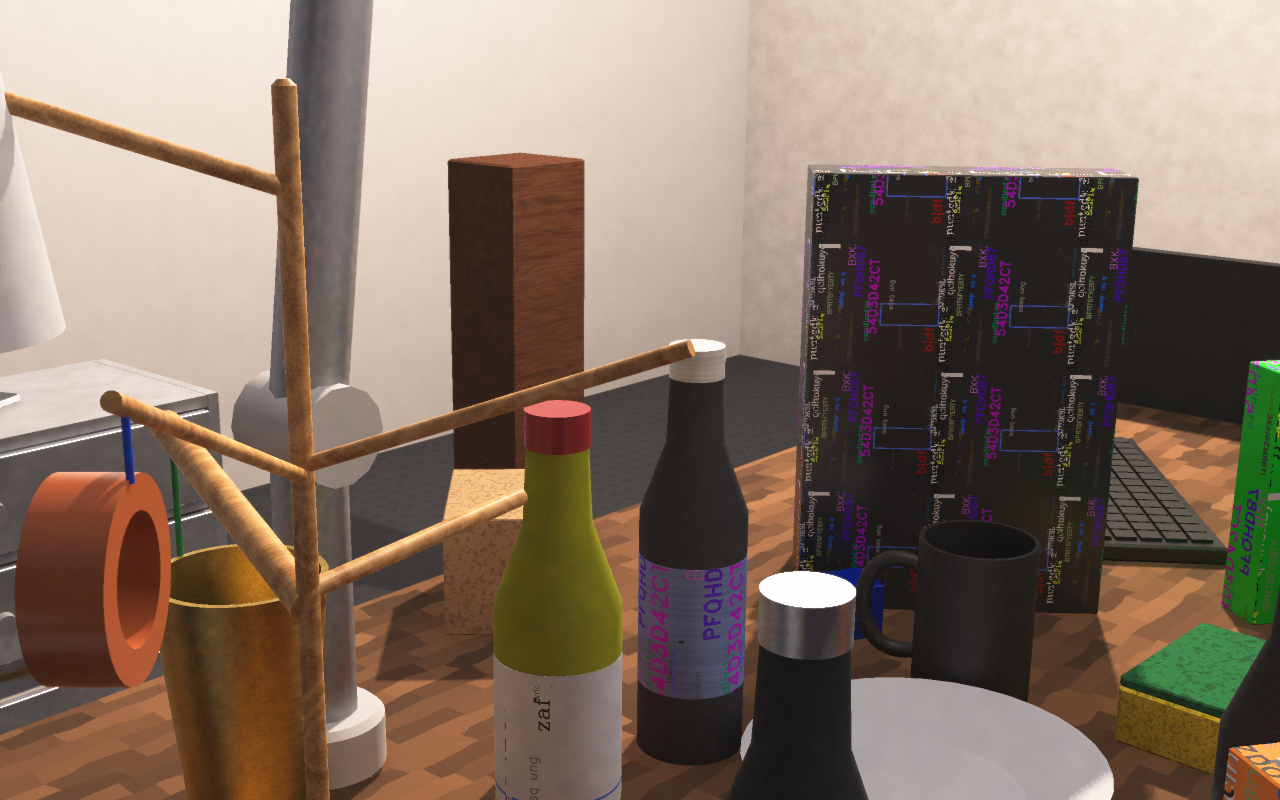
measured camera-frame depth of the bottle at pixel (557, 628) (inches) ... 26.2
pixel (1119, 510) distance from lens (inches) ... 47.9
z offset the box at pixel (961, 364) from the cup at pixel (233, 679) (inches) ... 16.0
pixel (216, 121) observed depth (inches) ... 133.0
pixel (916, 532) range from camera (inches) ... 40.7
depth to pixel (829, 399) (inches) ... 39.8
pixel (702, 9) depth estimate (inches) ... 181.5
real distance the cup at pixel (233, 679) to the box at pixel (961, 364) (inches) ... 22.4
